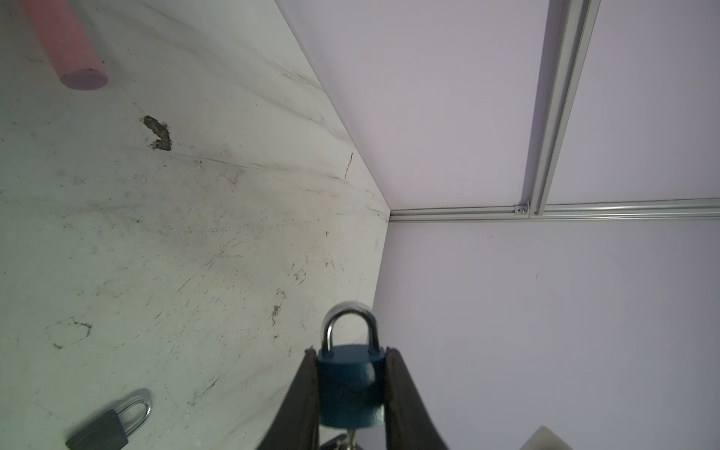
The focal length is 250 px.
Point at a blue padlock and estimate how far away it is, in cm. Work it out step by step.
Location: (351, 366)
Endpoints: (317, 365), (384, 365)
Size in the image = 384 - 317 = 67 px
True size ≈ 2.2 cm
Distance from the camera = focal length × true size / size in the image = 250 × 2.2 / 67 = 8.2 cm
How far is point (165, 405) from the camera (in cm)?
24.8
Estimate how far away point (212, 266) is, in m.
0.291
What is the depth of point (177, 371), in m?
0.258
